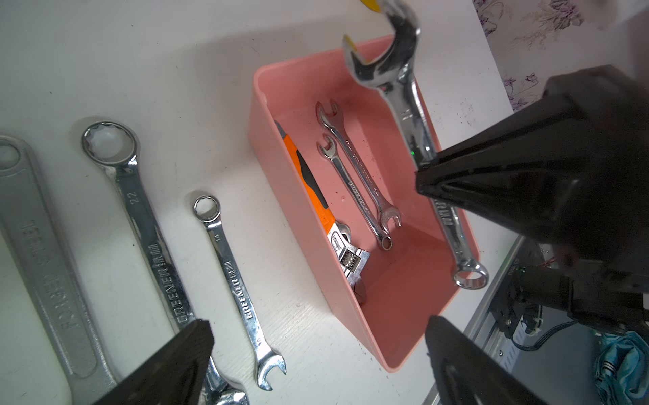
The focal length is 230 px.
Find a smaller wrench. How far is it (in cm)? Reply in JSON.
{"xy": [330, 152], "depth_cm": 26.0}
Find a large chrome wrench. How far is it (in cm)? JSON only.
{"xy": [64, 302], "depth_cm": 15.3}
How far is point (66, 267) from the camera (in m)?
0.155
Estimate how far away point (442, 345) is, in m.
0.084
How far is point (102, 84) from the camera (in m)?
0.175
